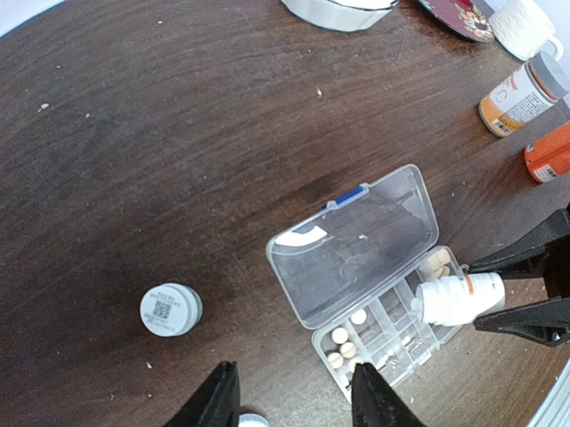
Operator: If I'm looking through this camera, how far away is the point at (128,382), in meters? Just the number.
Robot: 0.161
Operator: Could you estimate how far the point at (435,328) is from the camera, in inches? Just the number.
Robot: 8.3
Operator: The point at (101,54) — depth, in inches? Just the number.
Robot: 8.5
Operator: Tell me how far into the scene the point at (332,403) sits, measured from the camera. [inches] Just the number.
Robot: 7.3
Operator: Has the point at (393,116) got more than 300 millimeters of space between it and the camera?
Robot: no
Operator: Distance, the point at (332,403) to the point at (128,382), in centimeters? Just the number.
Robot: 14.1
